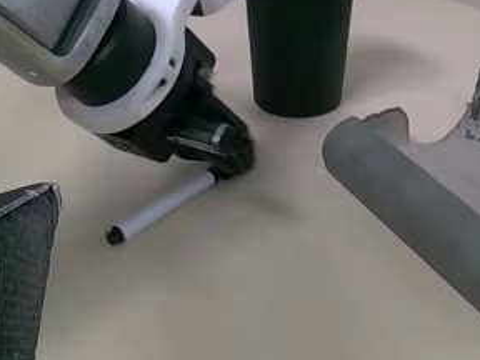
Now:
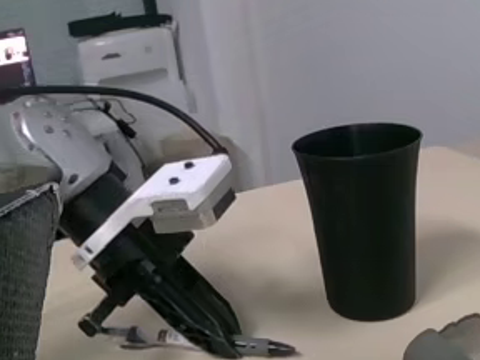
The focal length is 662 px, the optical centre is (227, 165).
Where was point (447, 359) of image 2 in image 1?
[366, 143]
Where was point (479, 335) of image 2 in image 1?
[398, 130]
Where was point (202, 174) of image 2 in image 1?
moved
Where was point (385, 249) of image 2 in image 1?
[317, 43]
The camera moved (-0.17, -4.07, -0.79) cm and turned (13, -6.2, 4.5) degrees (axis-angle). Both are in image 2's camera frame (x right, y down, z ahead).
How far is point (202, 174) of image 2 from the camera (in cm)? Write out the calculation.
In image 1: it moved, so can't triangulate
Estimated depth: about 38.3 cm
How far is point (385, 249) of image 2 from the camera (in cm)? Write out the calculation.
In image 1: (317, 43)
Lens distortion: small
Without the rotation = (317, 43) rotated by (-13, 6.2, -4.5) degrees = (385, 184)
Parallax in y = 184 - 249 = -65 px
Pixels from centre = 184 - 165 = 19 px
Depth = (focal length * move down - pixels from centre * move ahead) / parallax = (662 * (-4.07) - 19 * (-0.79)) / (-65) = (-2694.34 - (-15.01)) / (-65) = -2679.33 / (-65) = 41.2 cm
